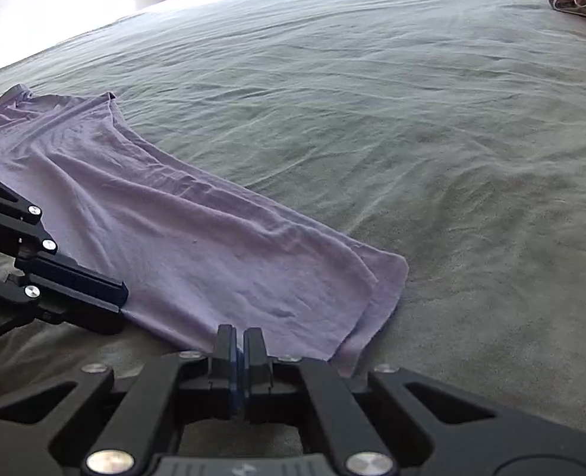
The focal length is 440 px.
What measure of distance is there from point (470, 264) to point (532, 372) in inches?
2.68

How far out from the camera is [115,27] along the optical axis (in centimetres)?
133.1

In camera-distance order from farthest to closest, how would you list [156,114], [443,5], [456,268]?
[443,5]
[156,114]
[456,268]

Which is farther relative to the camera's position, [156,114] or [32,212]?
[156,114]

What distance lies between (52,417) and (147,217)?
0.738ft

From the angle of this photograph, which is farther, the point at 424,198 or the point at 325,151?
the point at 325,151

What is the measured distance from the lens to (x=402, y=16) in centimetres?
74.1

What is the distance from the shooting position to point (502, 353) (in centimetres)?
15.9

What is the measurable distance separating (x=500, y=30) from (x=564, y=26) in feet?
0.554

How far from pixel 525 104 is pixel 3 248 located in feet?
1.379

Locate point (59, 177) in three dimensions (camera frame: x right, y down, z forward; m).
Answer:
(-0.202, -0.052, 0.346)

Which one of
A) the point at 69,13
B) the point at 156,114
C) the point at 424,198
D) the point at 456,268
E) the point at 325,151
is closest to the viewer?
the point at 456,268

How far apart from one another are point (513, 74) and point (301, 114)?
0.832 ft

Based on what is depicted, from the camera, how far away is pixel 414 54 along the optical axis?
51.8cm

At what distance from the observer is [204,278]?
0.220 m

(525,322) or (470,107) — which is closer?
(525,322)

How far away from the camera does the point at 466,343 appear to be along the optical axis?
16.7 cm

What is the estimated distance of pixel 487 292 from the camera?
0.188 meters

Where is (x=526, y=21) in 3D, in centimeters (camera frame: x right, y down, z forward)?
(43.2, -37.9, 64.7)

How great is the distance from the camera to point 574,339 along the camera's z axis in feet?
0.513

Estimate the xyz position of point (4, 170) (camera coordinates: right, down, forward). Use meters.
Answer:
(-0.302, -0.071, 0.392)

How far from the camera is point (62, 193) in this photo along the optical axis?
0.328 meters

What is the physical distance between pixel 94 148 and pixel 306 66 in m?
0.277
